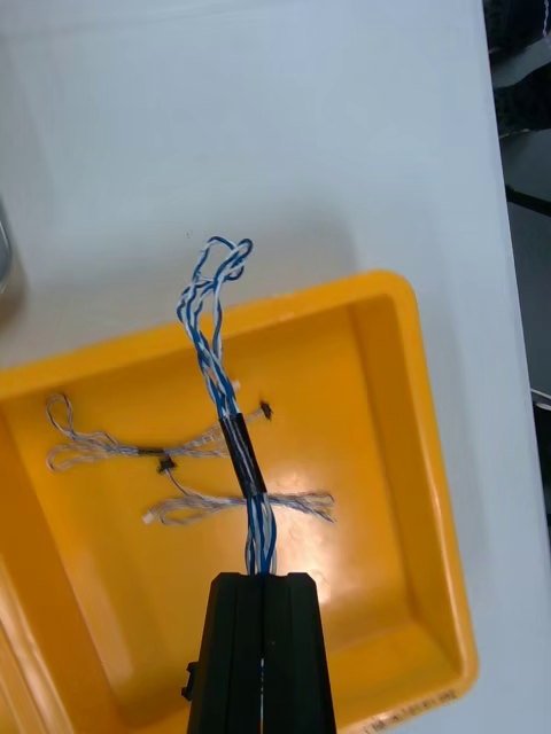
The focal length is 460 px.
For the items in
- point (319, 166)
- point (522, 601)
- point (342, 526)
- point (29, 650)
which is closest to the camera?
point (29, 650)

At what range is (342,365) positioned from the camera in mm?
362

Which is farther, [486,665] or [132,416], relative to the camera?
[486,665]

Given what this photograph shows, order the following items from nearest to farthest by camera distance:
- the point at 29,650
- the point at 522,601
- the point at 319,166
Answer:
the point at 29,650
the point at 319,166
the point at 522,601

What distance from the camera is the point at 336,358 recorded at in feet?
1.182

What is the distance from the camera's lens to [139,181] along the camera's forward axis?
313mm

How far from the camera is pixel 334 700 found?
360mm

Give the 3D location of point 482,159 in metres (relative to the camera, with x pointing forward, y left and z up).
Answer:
(0.364, -0.176, 0.168)

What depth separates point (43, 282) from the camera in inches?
12.21

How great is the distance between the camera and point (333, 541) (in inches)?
15.13

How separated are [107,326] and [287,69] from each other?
8.83 inches

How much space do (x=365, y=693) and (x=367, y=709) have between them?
1.2 centimetres

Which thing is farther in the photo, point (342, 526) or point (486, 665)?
point (486, 665)

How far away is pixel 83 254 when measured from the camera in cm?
31.3

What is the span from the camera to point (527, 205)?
3.587 ft

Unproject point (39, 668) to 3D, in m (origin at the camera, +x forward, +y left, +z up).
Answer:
(0.283, 0.143, -0.191)

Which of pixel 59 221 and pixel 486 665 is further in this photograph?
pixel 486 665

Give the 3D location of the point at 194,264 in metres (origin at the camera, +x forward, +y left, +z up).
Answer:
(0.329, 0.052, 0.074)

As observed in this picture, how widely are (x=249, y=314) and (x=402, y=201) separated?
6.77 inches

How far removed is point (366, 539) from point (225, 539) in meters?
0.123

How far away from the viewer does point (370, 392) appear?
369 millimetres

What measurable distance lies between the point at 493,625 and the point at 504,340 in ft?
0.930

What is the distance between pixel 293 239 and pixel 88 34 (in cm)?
18.8
